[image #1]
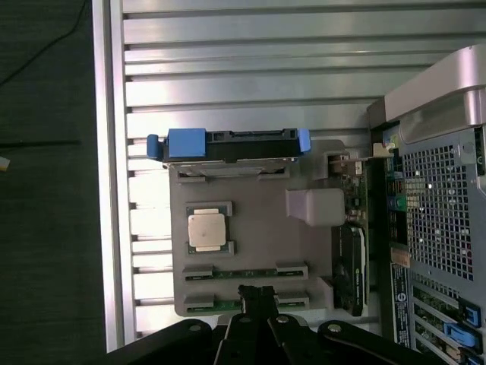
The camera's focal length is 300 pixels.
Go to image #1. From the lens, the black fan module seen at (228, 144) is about 0.220m away.
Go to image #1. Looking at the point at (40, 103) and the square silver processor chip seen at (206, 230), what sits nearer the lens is the square silver processor chip seen at (206, 230).
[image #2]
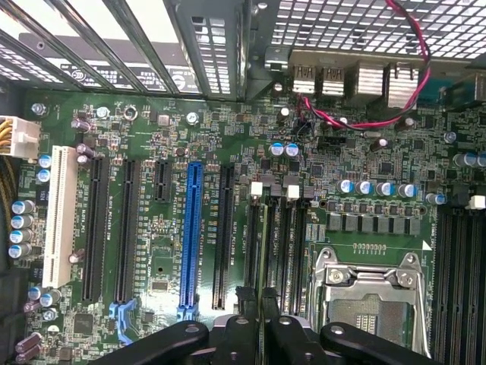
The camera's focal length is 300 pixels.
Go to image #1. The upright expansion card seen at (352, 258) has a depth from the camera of 0.296m.
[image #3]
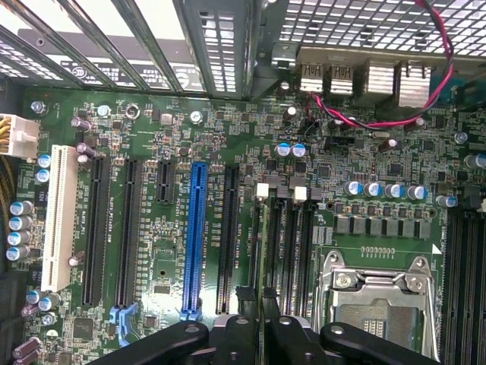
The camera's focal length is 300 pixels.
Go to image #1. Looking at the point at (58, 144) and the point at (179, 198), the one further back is the point at (58, 144).
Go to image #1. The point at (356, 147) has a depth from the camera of 0.379m.
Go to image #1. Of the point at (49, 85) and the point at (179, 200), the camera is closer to the point at (179, 200).
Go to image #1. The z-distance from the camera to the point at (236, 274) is 0.356m.
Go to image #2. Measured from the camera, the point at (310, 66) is 0.176m away.
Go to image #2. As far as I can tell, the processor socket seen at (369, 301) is 0.191m from the camera.
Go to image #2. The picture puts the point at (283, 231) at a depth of 0.191m.
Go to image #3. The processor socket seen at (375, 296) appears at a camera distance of 0.182m.
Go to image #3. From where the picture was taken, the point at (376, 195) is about 0.189m away.
